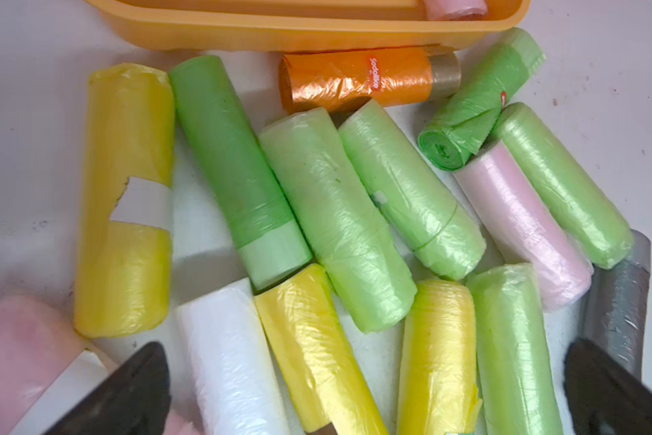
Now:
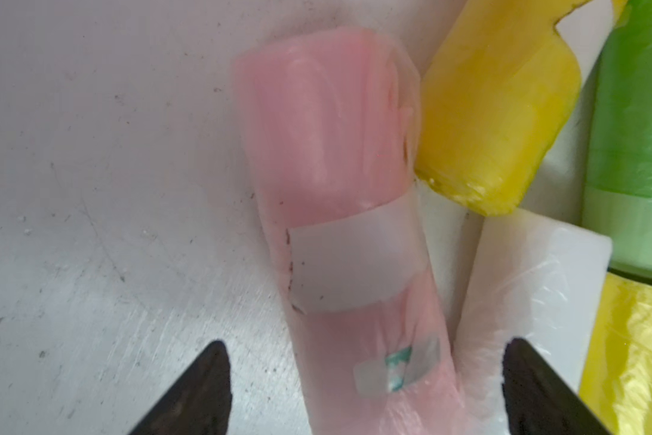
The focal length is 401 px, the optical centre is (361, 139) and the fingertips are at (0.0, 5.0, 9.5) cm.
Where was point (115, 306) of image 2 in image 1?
out of view
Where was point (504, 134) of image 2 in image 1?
[125, 290]
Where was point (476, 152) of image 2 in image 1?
[116, 309]
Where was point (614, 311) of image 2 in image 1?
[271, 314]
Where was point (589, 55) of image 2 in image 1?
[149, 213]
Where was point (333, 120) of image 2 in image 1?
out of view
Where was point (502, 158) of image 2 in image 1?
[131, 302]
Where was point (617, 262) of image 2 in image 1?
[264, 283]
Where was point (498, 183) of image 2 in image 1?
[140, 314]
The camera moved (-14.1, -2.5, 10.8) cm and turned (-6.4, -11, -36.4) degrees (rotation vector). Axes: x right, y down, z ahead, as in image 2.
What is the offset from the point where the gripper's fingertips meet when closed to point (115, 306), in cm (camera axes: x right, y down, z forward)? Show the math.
Same point in image 1: out of view, so can't triangulate
Estimated depth ≈ 13.6 cm
Right of the camera ≈ -8.4 cm
Down from the camera ≈ 5.3 cm
Offset = (right, down, depth) − fingertips = (-8.4, 5.3, 13.6) − (0.0, 5.0, 9.5) = (-8.4, 0.3, 4.1) cm
Between the fingers? no
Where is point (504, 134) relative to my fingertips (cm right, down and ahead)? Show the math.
Same point in image 1: (125, 290)
Lens distortion: small
With the camera's turn undone = (125, 290) rotated by (6.4, 11, 36.4) degrees = (193, 105)
Parallax in x = 193 − 504 = -311 px
Pixels from centre = 193 − 361 = -168 px
Depth = (focal length × move right − pixels from centre × move ahead) ÷ parallax = (401 × (-14.1) − (-168) × 10.8) ÷ (-311) = (-5654.1 − (-1814.4)) ÷ (-311) = -3839.7 ÷ (-311) = 12.3 cm
Right of the camera = (x − centre x) × depth ÷ focal length = (504 − 361) × 12.3 ÷ 401 = 4.4 cm
Down from the camera = (y − centre y) × depth ÷ focal length = (134 − 139) × 12.3 ÷ 401 = -0.2 cm
Offset = (right, down, depth) − fingertips = (4.4, -0.2, 12.3) − (0.0, 5.0, 9.5) = (4.4, -5.2, 2.8) cm
Between the fingers? no
